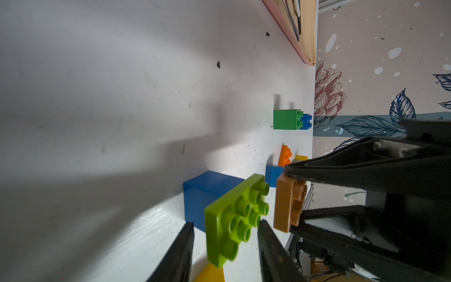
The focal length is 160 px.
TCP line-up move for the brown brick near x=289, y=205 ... Right by 4.3 centimetres / up by 0.4 centimetres
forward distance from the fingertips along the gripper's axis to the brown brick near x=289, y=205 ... 1.3 centimetres
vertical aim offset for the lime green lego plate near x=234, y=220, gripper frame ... Up by 0.8 centimetres
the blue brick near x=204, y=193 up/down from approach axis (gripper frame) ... Up by 0.4 centimetres
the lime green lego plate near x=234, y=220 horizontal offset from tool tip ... Right by 0.5 centimetres
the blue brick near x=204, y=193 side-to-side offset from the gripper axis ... Left by 1.4 centimetres
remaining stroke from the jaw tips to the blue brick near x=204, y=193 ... 2.2 centimetres
